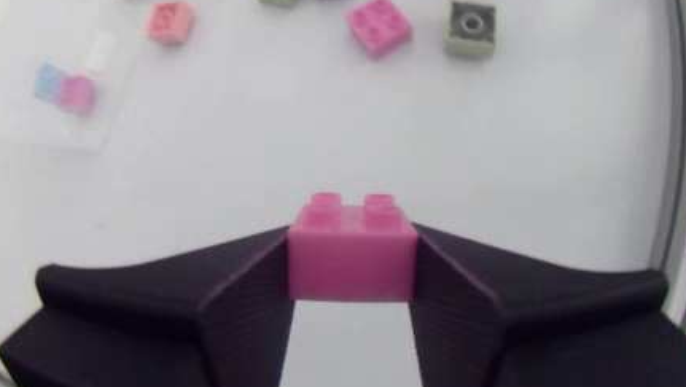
Q1. Not the pixel distance, the real one: how far is the spot at pixel (234, 56) from the spot at pixel (169, 193)? In cm, please.
A1. 11.4

Q2. Give the depth of the spot at pixel (163, 190) relative to the camera. In cm, please.
A2. 24.9

Q3. How far away does the spot at pixel (486, 226) sit from the point where this was shot? In cm, please.
A3. 20.3

Q4. Please report the distance between the lens and the spot at pixel (169, 193). In cm, please.
A4. 24.7

Q5. does the spot at pixel (621, 66) sit further than 30 cm away from the lens
Reply YES or NO.
A5. NO

